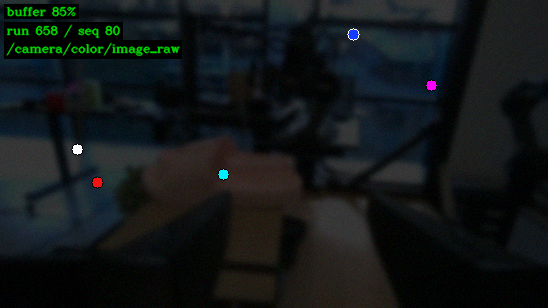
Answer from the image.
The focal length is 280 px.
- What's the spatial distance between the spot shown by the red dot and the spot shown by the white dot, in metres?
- 0.78 m.
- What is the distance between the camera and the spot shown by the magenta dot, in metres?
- 3.02 m.
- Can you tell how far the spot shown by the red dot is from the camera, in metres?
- 2.70 m.
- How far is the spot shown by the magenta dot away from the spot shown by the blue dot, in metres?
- 1.02 m.
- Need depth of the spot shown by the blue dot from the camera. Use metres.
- 2.93 m.
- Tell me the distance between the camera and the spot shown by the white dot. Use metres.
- 3.16 m.
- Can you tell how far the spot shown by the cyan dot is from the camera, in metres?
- 0.44 m.
